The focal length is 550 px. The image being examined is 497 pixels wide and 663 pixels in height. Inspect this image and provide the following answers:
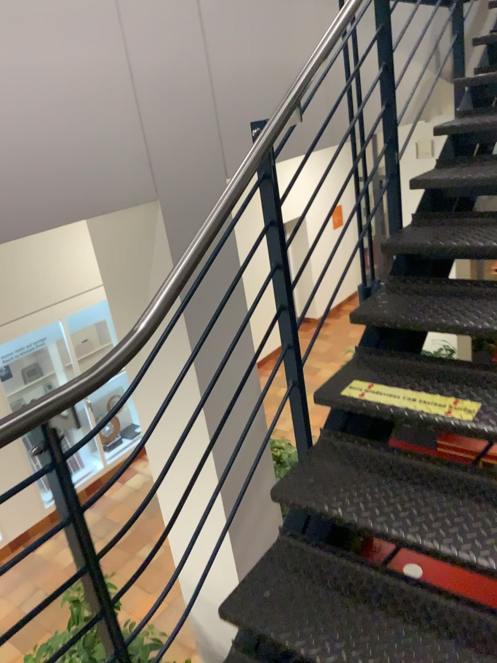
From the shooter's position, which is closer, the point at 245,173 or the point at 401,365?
the point at 245,173

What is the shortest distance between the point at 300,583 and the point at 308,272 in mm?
929

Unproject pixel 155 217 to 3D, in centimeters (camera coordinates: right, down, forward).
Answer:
(-44, -51, 263)

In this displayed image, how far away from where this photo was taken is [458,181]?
2312mm

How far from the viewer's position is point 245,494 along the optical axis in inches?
135

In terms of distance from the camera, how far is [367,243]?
7.40 feet

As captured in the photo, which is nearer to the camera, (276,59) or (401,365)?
(401,365)

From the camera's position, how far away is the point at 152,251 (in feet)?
8.89

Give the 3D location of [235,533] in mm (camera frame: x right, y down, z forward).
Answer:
(-71, 1256, 3330)

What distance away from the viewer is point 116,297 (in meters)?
2.88

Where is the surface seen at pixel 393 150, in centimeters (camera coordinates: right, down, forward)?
(57, -68, 216)

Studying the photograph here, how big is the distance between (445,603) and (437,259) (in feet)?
3.80

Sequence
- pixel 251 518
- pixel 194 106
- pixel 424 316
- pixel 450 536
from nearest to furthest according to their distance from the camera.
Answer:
pixel 450 536 < pixel 424 316 < pixel 194 106 < pixel 251 518

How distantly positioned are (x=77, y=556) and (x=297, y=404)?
0.82 meters

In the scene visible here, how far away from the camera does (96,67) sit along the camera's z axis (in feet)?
7.14

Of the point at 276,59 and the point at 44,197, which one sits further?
the point at 276,59

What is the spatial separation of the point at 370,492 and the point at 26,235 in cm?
148

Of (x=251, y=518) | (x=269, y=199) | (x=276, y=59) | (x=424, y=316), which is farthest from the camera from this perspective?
(x=251, y=518)

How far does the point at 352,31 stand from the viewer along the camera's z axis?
6.33 ft

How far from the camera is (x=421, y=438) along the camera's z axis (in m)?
1.63

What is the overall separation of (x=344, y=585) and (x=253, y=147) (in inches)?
46.9

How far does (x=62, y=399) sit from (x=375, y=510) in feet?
3.05

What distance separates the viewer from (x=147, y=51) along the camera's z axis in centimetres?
237
